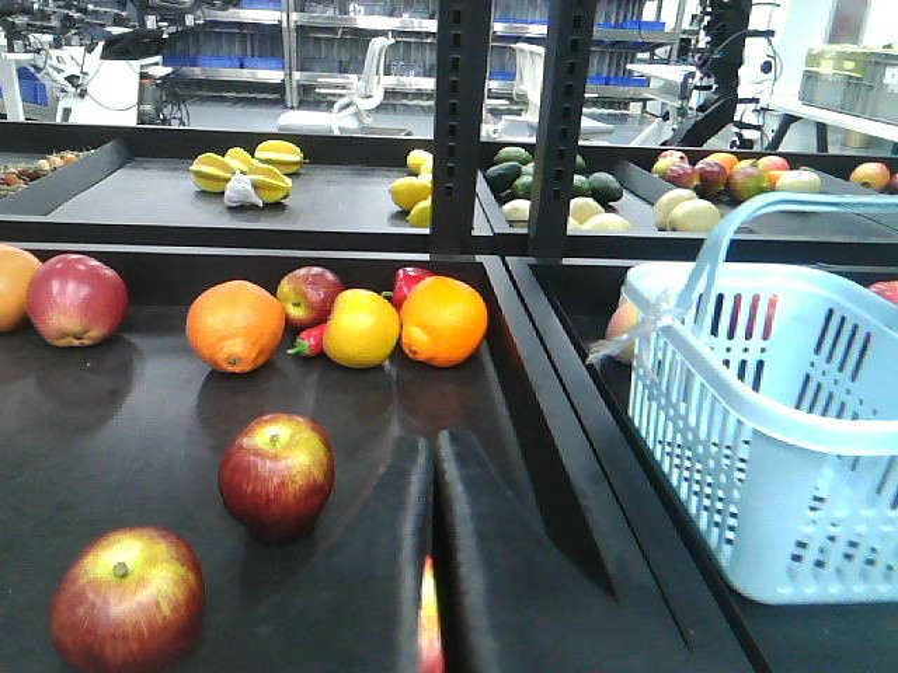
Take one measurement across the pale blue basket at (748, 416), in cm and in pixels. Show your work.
Real span ≈ 25.5 cm
Endpoints: (748, 202), (748, 597)
Span in pixels = 597 - 202 = 395 px
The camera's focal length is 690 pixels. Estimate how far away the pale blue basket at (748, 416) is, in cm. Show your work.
Depth = focal length × real span / span in pixels = 690 × 25.5 / 395 = 44.5 cm
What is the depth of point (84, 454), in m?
0.574
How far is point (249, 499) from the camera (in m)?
0.451
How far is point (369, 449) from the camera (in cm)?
59.9
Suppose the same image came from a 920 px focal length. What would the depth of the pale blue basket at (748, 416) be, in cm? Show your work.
Depth = focal length × real span / span in pixels = 920 × 25.5 / 395 = 59.4 cm
